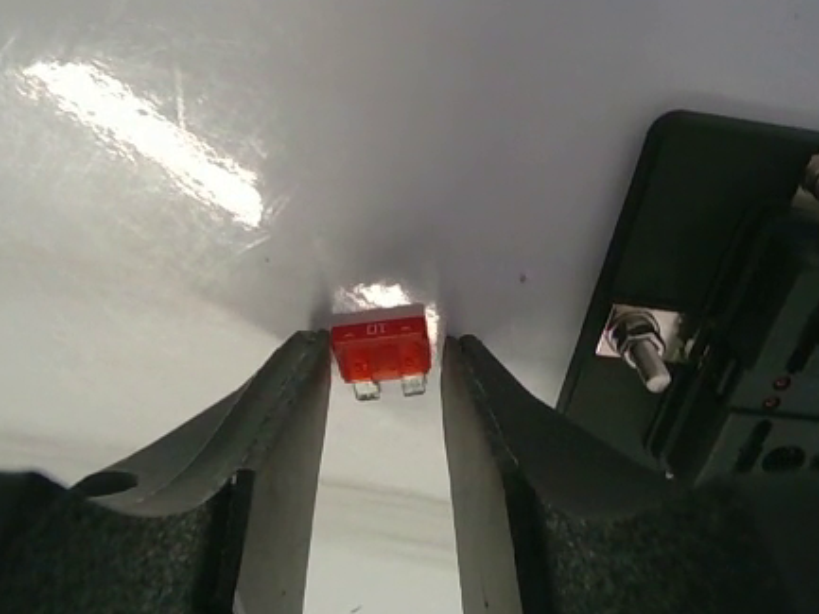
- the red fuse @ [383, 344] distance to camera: 14.4 centimetres
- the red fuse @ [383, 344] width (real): 1.8 centimetres
